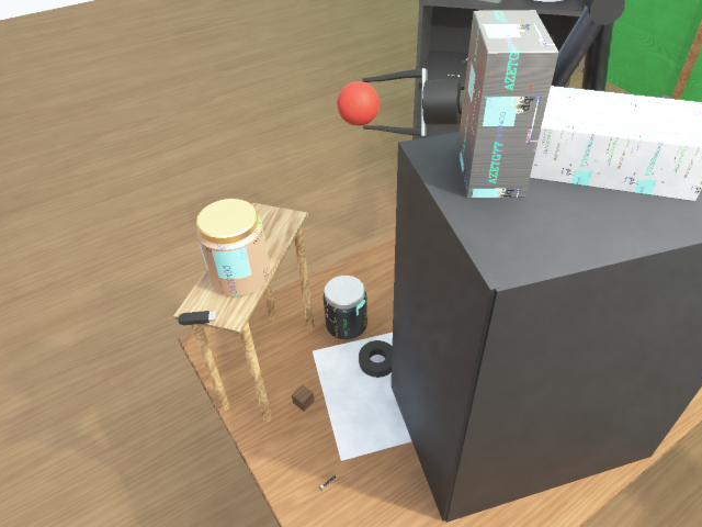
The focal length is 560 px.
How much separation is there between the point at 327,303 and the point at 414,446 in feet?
0.982

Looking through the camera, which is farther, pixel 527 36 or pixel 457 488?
pixel 457 488

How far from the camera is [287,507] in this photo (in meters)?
0.867

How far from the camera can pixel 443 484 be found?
78.9 centimetres

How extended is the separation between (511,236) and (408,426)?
1.671 feet

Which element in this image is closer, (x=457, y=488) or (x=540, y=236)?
(x=540, y=236)

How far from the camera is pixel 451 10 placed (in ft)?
6.907

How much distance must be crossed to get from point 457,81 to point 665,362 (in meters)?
0.577

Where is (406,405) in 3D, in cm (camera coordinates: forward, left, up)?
(92.1, -9.2, -23.5)

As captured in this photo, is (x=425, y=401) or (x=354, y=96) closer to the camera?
(x=425, y=401)

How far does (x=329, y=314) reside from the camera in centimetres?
105.6

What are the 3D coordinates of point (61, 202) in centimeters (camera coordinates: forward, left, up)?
(251.7, 128.3, 27.0)

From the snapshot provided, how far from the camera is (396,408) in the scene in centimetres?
98.3

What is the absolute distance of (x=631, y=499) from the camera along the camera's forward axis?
58.59 inches

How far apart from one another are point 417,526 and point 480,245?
0.520 metres

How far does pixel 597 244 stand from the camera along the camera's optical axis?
0.520 m

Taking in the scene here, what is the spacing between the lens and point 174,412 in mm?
1735
